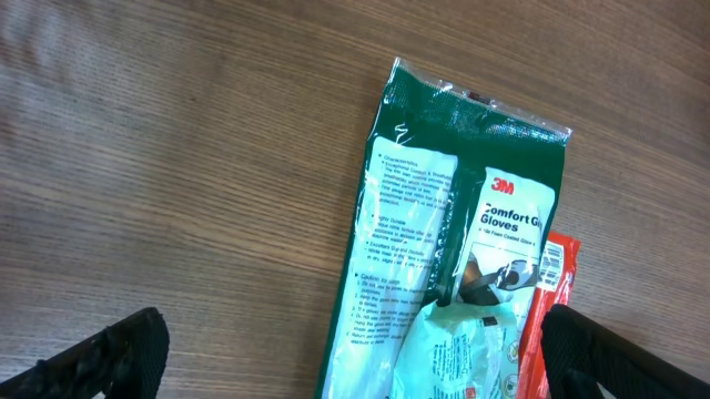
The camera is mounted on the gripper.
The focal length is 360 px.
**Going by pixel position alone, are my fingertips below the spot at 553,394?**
no

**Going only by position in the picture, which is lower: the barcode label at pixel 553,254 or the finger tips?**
the finger tips

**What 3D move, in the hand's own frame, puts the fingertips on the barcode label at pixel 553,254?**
right by 13.0 cm, then down by 6.5 cm, then forward by 12.8 cm

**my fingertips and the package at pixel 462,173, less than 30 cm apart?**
yes

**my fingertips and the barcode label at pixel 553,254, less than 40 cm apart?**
yes

